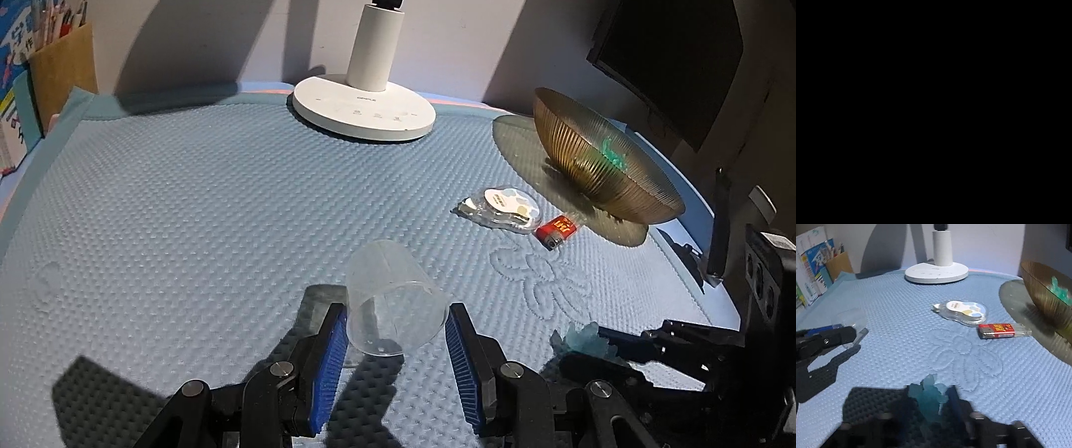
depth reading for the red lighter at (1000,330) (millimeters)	167
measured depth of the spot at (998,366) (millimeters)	142
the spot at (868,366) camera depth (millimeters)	153
